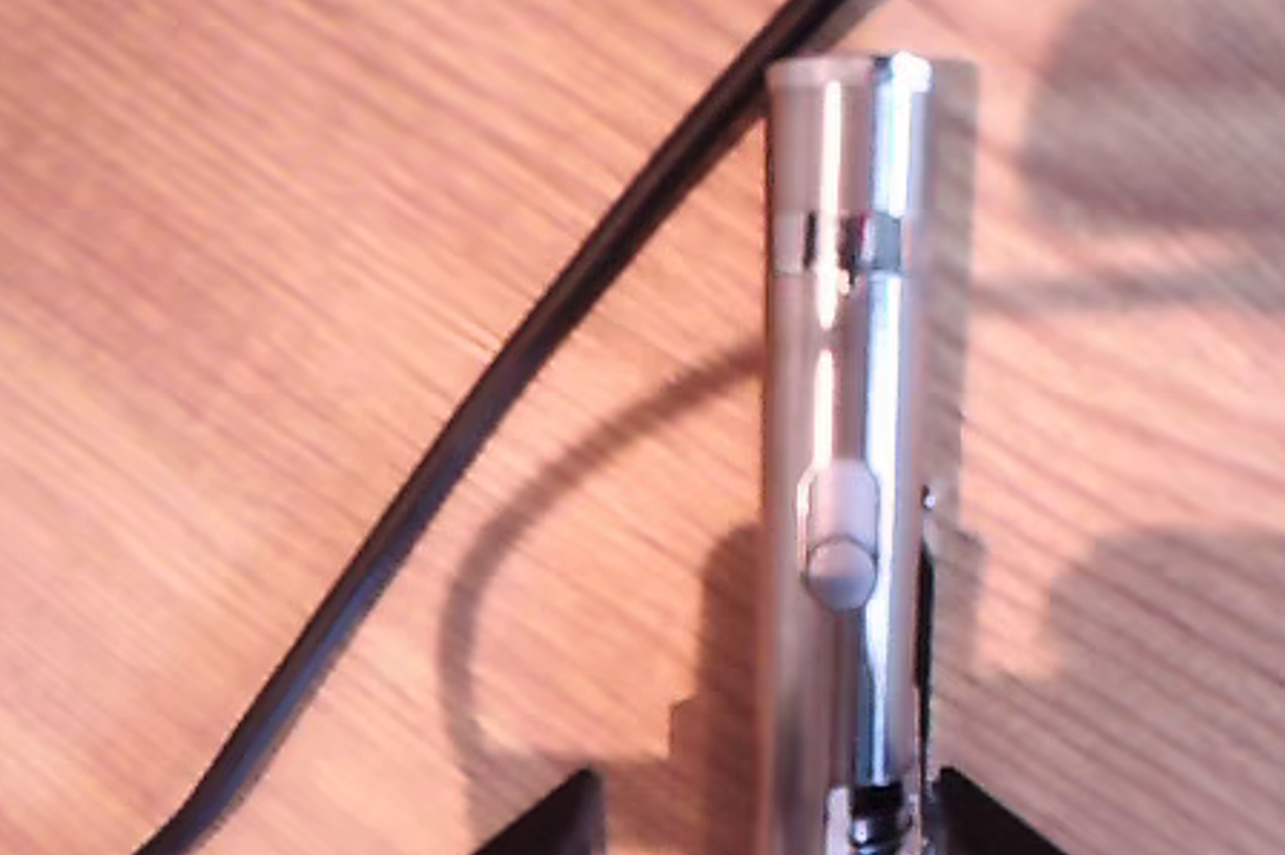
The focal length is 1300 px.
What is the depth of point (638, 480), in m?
0.145
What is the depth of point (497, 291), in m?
0.143
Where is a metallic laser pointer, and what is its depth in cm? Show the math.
Location: (853, 116)
Edge pixels: (761, 594), (913, 597)
Size in pixels = √((913 - 761)² + (597 - 594)²) = 152 px
Real size ≈ 1.5 cm
Distance = focal length · real size / size in pixels = 1300 · 1.5 / 152 = 12.8 cm
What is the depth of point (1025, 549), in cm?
14.0
